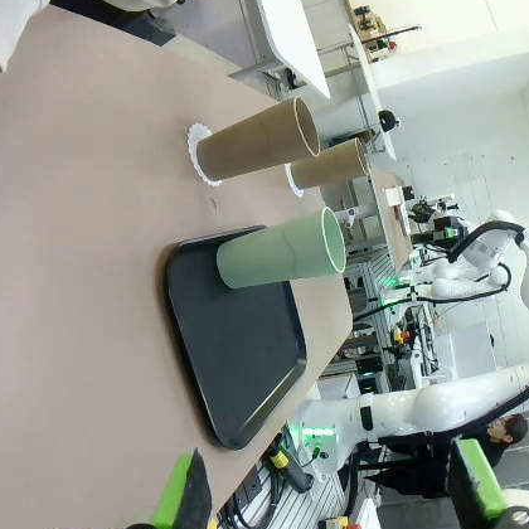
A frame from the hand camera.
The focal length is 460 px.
Q: Let me check the distance from the brown cup located at (x=280, y=135) to the mint cup located at (x=305, y=247).
A: About 14.9 centimetres.
Q: Give an estimate of the overall length of the brown cup located at (x=280, y=135).
A: About 16.9 centimetres.
Q: In the real world, how long is the mint cup located at (x=305, y=247)?
A: About 17.1 centimetres.
Q: is the mint cup located at (x=305, y=247) thinner than 3 centimetres across
True or false?
A: False.
Q: From this vantage point, how far off is the brown cup located at (x=280, y=135)?
A: About 55.9 centimetres.
